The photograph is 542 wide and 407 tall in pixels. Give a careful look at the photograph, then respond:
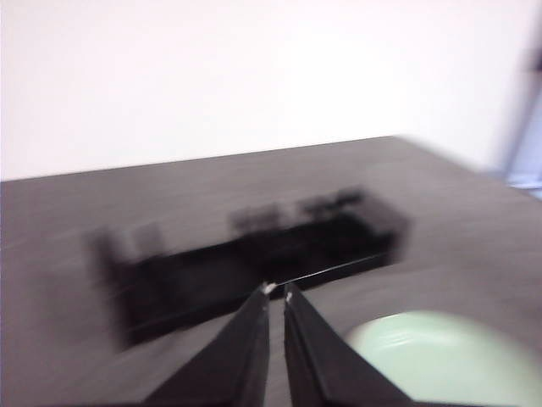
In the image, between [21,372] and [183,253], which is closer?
[21,372]

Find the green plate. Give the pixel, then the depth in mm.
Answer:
[440, 359], 435 mm

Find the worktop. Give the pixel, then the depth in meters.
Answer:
(169,194), 0.693 meters

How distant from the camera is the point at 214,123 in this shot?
0.829 meters

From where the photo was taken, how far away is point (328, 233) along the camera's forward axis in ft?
1.896

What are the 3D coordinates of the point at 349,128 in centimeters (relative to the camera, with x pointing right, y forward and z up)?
(19.8, 106.2, 20.9)

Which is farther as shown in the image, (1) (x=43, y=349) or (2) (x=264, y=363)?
(1) (x=43, y=349)

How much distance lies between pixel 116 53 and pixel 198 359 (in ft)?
2.296

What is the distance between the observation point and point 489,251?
0.676m

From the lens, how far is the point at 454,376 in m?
0.418

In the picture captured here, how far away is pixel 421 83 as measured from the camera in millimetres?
1113

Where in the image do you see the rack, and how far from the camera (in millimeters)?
(254, 263), 529 millimeters

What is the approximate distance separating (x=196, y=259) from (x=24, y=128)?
38.7 centimetres

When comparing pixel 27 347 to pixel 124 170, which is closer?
pixel 27 347

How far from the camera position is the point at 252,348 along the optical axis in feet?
0.282

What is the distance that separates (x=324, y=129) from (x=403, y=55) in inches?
11.25

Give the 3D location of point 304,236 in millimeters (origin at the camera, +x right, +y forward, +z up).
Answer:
(43, 620, -53)

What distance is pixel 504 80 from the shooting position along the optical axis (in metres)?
1.324

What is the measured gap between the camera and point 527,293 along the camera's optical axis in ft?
1.916

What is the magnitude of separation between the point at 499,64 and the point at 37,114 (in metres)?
1.318
